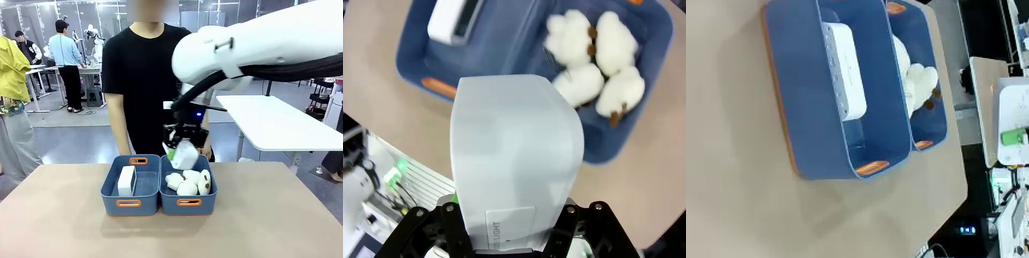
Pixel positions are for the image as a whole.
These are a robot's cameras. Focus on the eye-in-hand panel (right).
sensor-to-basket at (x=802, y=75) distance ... 19.4 inches
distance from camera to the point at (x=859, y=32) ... 26.0 inches
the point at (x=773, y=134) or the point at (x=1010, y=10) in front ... The point at (x=773, y=134)
